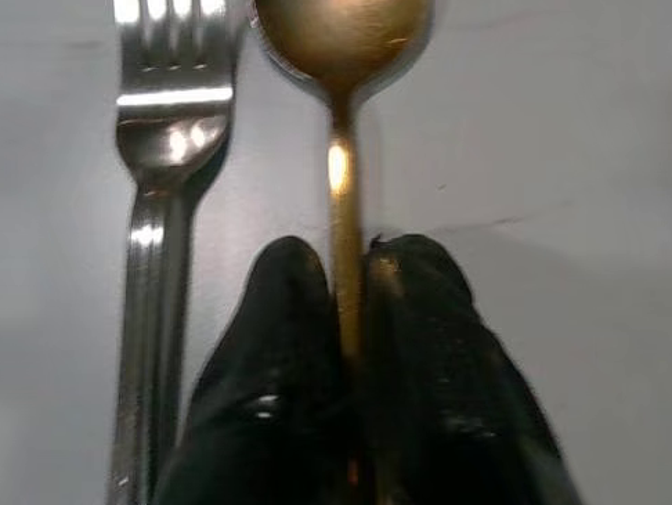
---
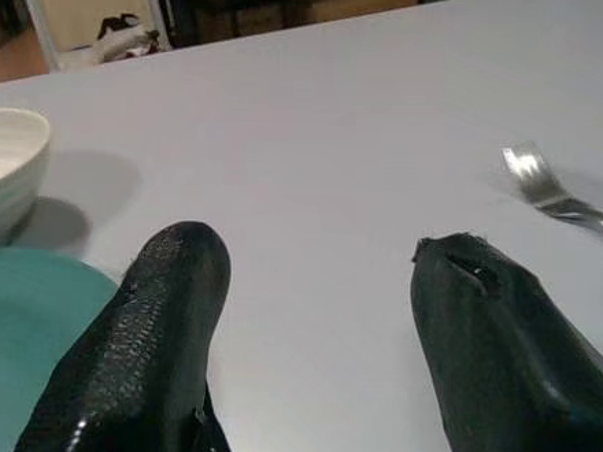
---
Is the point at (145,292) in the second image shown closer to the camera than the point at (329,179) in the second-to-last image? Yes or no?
Yes.
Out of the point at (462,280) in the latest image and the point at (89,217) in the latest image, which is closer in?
The point at (462,280) in the latest image.
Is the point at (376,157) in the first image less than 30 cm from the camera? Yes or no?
Yes.
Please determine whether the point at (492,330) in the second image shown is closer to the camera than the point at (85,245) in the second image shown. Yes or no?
Yes.
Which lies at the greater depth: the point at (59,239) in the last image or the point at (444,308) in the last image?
The point at (59,239) in the last image.
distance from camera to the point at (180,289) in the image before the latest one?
10.3 cm.
